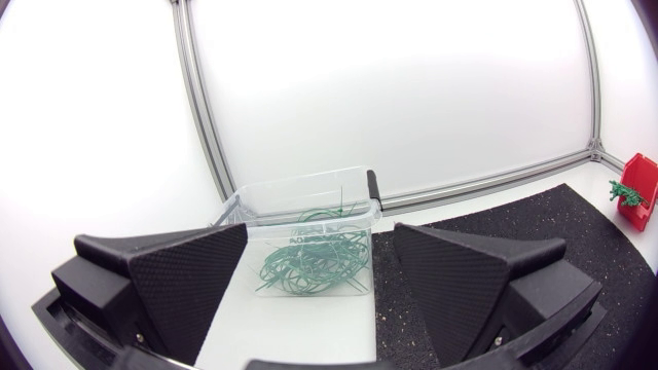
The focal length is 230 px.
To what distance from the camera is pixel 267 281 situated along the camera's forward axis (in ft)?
1.241

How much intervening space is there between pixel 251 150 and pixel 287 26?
1.102ft

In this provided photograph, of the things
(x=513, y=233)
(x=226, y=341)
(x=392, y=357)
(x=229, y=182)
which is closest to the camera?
(x=392, y=357)

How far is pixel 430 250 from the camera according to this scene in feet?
0.209

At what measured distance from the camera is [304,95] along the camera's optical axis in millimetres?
540

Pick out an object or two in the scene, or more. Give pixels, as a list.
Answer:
- transparent bin (269, 201)

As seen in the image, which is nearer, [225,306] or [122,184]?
[122,184]

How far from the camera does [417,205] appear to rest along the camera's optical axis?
55.3 cm

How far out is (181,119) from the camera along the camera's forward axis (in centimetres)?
49.1

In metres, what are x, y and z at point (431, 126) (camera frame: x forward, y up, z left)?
(0.524, 0.100, -0.277)

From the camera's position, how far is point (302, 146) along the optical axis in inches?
23.05

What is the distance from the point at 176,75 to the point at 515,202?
0.900 metres

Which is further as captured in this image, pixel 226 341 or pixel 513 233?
pixel 513 233

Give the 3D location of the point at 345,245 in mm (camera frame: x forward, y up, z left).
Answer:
(304, -106, -36)

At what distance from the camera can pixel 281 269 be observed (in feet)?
1.163

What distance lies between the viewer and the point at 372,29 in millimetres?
463

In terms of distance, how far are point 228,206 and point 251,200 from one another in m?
0.072

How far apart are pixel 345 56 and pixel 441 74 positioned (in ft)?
0.775
